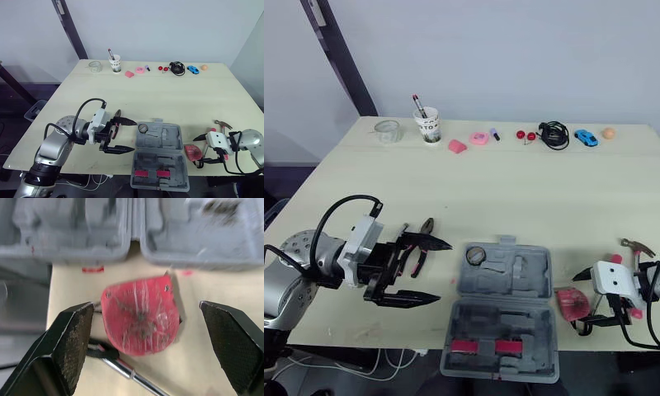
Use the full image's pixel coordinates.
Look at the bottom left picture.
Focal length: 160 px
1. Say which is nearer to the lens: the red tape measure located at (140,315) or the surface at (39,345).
The surface at (39,345), it seems.
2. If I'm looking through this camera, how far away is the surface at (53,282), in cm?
Estimated at 14.4 centimeters.
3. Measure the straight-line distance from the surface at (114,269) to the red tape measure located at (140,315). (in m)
Best guess: 0.052 meters.
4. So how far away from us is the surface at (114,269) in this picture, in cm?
About 15.0 centimeters from the camera.
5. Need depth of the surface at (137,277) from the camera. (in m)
Maybe 0.149 meters.
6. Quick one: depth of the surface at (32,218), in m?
0.146 meters from the camera.
